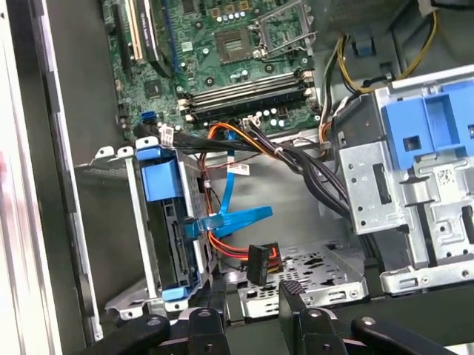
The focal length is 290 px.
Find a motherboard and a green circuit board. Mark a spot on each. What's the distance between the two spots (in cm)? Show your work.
Motherboard: at (196, 63), depth ~ 37.0 cm
Green circuit board: at (198, 27), depth ~ 37.2 cm
Offset in the image plane ~ 4.7 cm
Depth offset = 37.2 - 37.0 = 0.2 cm
Straight-line distance = sqrt(offset in the image plane**2 + depth offset**2) = sqrt(4.7**2 + 0.2**2) = 4.7 cm
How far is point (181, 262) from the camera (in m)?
0.225
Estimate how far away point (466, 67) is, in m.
0.199
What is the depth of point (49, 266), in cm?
20.8
